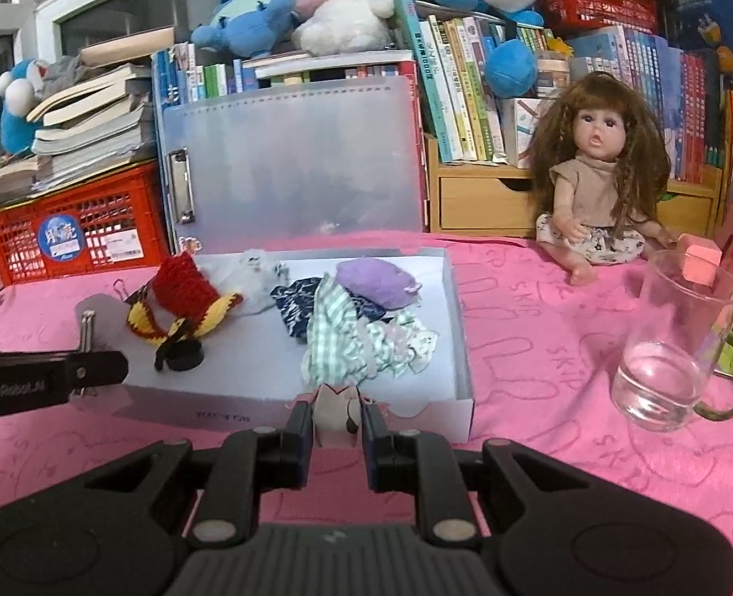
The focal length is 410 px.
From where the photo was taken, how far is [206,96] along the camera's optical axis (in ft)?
1.547

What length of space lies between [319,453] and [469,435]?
0.289 feet

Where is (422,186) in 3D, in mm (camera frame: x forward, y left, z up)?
(504, -71, 140)

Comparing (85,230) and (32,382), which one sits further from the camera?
(85,230)

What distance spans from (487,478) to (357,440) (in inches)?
2.20

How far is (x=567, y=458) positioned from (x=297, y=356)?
0.208 metres

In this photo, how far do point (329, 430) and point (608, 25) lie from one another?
2.269 feet

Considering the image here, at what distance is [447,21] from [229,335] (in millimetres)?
506

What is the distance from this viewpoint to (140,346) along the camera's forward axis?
0.327 metres

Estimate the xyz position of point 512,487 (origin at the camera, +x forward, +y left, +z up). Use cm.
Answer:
(6.8, -2.8, -3.5)

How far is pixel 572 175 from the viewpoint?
0.425 m

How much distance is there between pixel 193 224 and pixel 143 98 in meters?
0.199

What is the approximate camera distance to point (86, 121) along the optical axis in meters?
0.429

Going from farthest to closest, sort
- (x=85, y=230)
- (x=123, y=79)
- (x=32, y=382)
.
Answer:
(x=85, y=230), (x=123, y=79), (x=32, y=382)

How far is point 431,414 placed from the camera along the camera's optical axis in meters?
0.217

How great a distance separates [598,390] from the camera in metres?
0.249

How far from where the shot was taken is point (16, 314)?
418 mm

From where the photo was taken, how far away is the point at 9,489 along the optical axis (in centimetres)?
17.9

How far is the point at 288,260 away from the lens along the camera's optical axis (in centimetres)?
43.1

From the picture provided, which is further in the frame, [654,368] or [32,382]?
[654,368]

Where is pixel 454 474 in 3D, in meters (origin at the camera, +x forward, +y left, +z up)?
(0.074, -0.018, -0.034)

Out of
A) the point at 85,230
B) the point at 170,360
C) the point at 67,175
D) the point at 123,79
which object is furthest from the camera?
the point at 85,230

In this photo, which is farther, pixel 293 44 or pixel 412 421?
pixel 293 44
